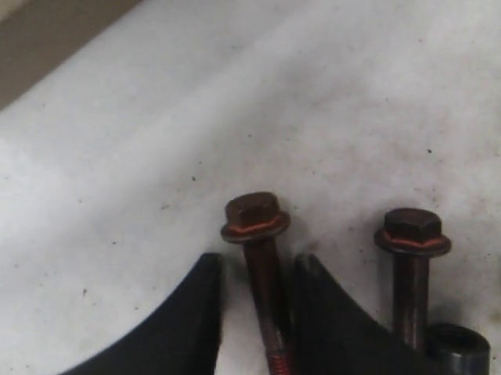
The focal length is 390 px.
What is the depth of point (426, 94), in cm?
11.8
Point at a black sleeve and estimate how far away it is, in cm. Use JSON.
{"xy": [459, 344], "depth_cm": 11.5}
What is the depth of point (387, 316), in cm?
12.6
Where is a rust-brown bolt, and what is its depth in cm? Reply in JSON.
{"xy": [253, 216], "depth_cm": 10.5}
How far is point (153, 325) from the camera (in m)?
0.08
